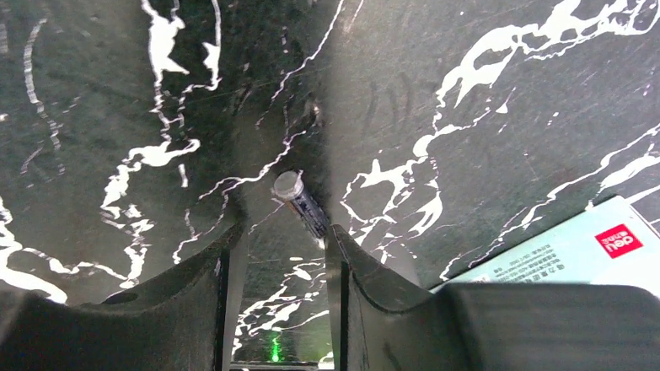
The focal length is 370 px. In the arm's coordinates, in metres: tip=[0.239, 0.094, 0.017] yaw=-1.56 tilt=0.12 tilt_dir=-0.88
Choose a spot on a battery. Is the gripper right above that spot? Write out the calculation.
Battery: at (288, 188)
Where the gripper would land: (282, 218)
Gap right in the image ≈ 0.002 m
Gap up in the image ≈ 0.025 m
Image right, in the arm's axes = (cos(yaw), sin(yaw)) = (cos(-1.56), sin(-1.56)) = (0.011, -1.000)
Image up, in the arm's axes = (-sin(yaw), cos(yaw)) = (1.000, 0.011)
Move = gap right · image right + gap up · image up = 0.002 · (0.011, -1.000) + 0.025 · (1.000, 0.011) = (0.025, -0.002) m
New position = tip + move = (0.239, 0.094) + (0.025, -0.002) = (0.264, 0.092) m
Length of the move = √(0.025² + (-0.002)²) = 0.025 m
Lined up (within 0.02 m)? 0.025 ≥ 0.02, so no
